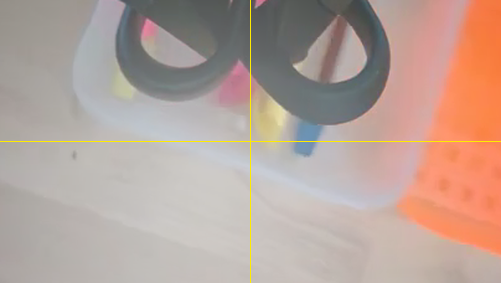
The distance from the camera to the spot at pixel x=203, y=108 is 16.8 centimeters.
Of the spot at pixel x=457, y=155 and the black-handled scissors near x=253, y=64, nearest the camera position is the black-handled scissors near x=253, y=64.
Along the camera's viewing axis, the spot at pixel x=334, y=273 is 19.2 centimeters out.
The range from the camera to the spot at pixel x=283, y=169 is 18.3 centimeters.
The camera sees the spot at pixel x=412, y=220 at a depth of 19.8 centimeters.
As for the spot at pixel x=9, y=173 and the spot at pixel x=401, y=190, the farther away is the spot at pixel x=401, y=190.
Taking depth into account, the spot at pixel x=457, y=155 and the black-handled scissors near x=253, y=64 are 15.4 centimeters apart.
